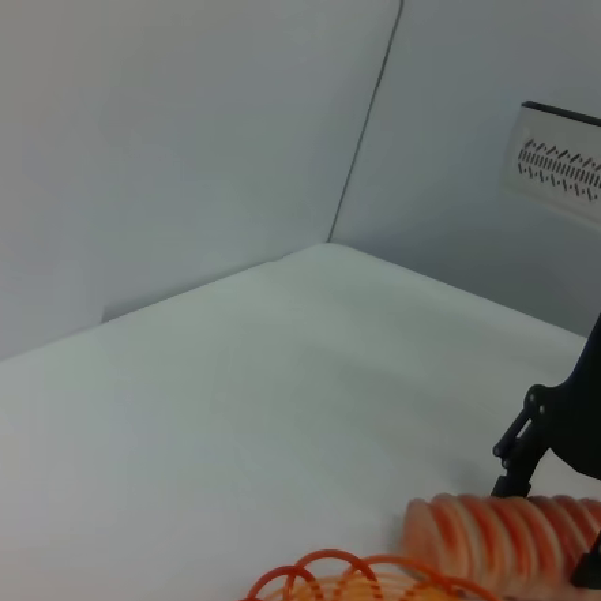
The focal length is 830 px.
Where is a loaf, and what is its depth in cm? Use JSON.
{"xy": [481, 538], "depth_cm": 40.8}
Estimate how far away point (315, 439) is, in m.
0.534
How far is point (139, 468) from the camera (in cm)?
47.1
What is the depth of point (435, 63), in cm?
82.9
